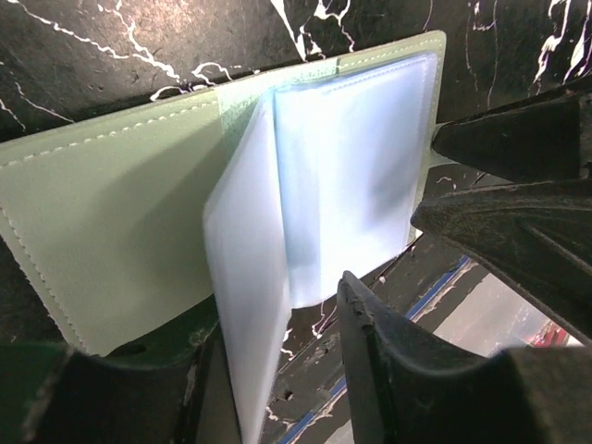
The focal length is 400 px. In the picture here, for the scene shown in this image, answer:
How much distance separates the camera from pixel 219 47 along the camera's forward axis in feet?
0.351

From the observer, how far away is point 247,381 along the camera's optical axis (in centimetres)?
11.0

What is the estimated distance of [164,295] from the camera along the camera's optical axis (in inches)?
5.28

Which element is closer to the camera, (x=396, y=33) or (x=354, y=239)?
(x=396, y=33)

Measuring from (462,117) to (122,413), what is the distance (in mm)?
194

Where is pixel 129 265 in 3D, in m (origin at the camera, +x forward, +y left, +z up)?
(0.121, 0.050, -0.013)

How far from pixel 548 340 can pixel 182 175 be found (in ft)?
2.635

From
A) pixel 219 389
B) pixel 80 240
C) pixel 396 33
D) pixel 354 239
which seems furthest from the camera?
pixel 354 239

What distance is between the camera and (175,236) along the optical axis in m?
0.126

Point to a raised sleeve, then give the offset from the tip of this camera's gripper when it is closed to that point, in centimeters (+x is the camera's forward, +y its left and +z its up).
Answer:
[241,240], offset (-4.8, 1.3, 1.4)

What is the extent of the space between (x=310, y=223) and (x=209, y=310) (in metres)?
0.060

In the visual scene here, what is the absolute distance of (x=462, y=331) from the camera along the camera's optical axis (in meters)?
0.373

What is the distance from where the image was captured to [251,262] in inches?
4.32

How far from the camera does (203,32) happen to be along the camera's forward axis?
0.337 ft

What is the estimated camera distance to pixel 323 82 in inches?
5.07

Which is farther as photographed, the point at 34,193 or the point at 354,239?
the point at 354,239

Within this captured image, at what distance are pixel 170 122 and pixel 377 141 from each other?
0.254 feet

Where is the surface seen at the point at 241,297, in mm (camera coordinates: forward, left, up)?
(104, 14, -20)
